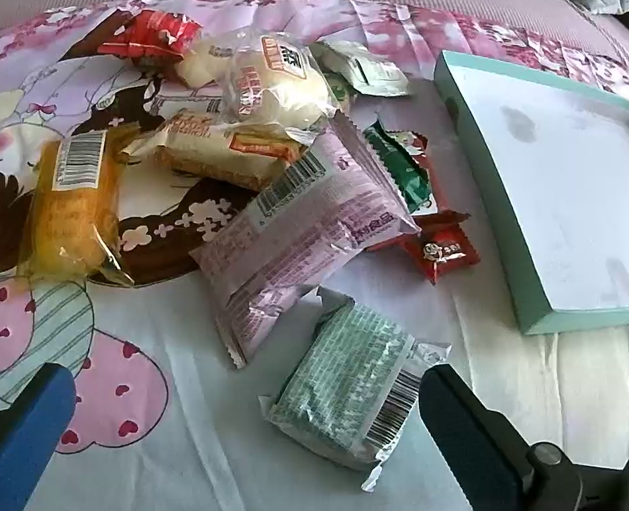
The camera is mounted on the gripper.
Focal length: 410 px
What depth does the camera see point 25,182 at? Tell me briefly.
Roughly 22.2 cm from the viewpoint.

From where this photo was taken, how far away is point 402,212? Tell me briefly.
That's 16.4 cm.

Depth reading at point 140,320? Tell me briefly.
Approximately 18.4 cm.

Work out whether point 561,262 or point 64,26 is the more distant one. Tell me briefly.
Point 64,26 is more distant.

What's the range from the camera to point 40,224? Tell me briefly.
16.5 cm.

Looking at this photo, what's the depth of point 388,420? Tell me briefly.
The camera is 14.9 cm from point 388,420.

